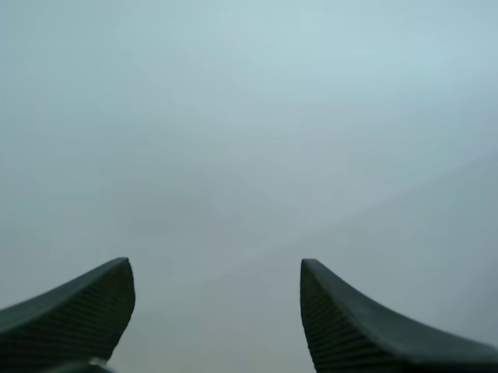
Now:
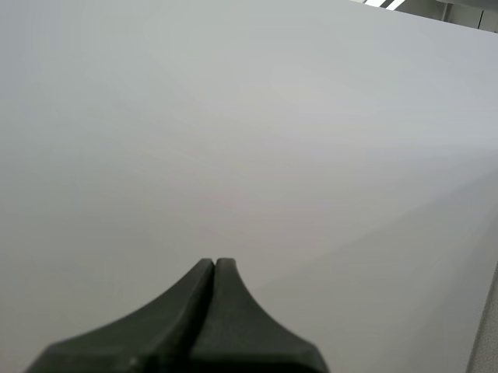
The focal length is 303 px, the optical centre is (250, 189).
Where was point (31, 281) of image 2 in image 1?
[63, 236]
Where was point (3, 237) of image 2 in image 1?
[31, 192]
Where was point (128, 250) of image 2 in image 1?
[156, 204]
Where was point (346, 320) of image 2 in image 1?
[395, 279]
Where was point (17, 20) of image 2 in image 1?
out of view
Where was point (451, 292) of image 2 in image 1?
out of view
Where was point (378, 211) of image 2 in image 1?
[441, 156]
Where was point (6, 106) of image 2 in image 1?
[13, 48]
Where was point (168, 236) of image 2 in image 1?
[197, 189]
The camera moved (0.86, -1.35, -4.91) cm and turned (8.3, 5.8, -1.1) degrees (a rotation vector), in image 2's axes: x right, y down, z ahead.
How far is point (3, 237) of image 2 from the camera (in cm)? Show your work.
In image 1: (31, 192)
Lens distortion: small
Corrected for the turn = (31, 192) rotated by (-8.3, -5.8, 1.1) degrees = (-23, 234)
Shift in x = -23 - 3 = -26 px
Pixels from centre = -23 - 250 = -273 px
Depth = (focal length * move right - pixels from centre * move ahead) / shift = (303 * 0.86 - (-273) * (-4.91)) / (-26) = (260.58 - 1340.43) / (-26) = -1079.85 / (-26) = 41.5 cm
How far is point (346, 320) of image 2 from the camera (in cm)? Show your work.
In image 1: (395, 279)
Lens distortion: small
Corrected for the turn = (395, 279) rotated by (-8.3, -5.8, 1.1) degrees = (364, 327)
Shift in x = 364 - 346 = 18 px
Pixels from centre = 364 - 250 = 114 px
Depth = (focal length * move right - pixels from centre * move ahead) / shift = (303 * 0.86 - 114 * (-4.91)) / 18 = (260.58 - (-559.74)) / 18 = 820.32 / 18 = 45.6 cm
